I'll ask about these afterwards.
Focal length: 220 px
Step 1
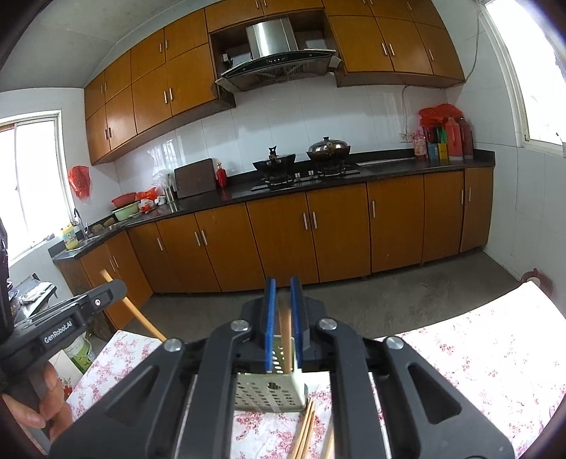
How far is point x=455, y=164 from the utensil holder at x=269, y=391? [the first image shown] approx 1.74 metres
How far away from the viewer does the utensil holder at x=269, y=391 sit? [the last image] Its depth is about 0.23 metres.
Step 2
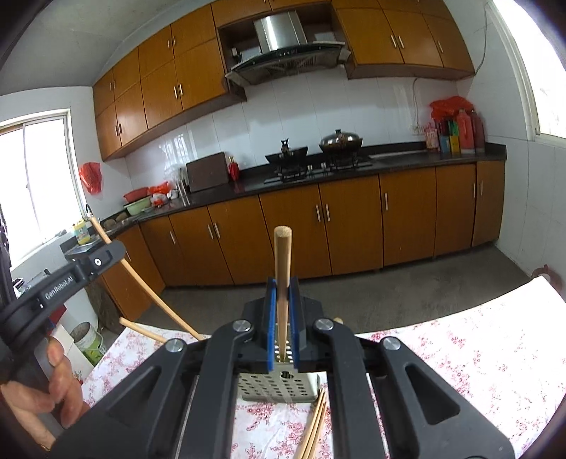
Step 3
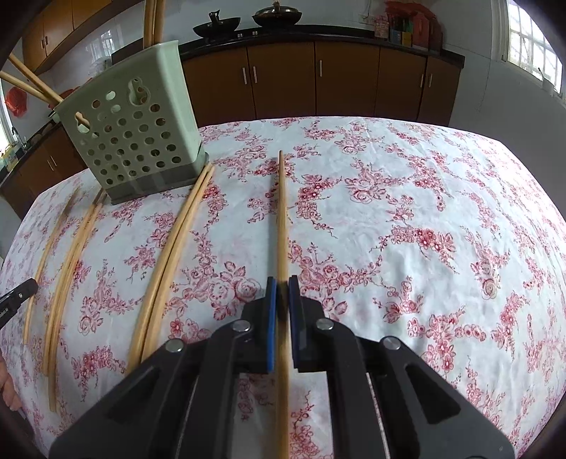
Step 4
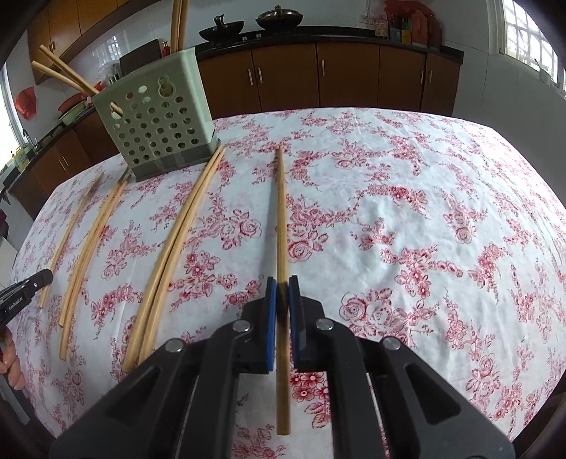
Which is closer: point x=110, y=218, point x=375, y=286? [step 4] Point x=375, y=286 sits closer.
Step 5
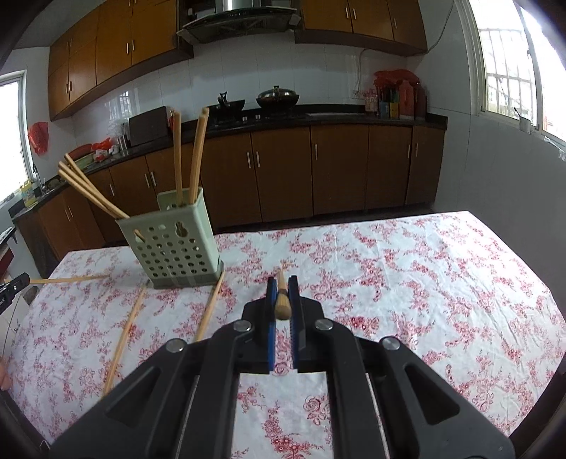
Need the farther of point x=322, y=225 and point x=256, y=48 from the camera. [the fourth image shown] It would be point x=256, y=48.
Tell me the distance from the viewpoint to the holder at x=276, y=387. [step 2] 0.25 metres.
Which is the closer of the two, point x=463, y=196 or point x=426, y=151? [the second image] Looks like point x=463, y=196.
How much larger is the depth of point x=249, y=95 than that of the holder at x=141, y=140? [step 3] 0.96 metres behind.
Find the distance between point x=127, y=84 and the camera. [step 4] Depth: 0.15 metres.
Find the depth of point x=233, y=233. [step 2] Looks like 1.51 metres.
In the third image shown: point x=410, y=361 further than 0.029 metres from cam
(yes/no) Yes
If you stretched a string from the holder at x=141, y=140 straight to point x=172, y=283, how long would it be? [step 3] Somewhere around 0.13 metres.
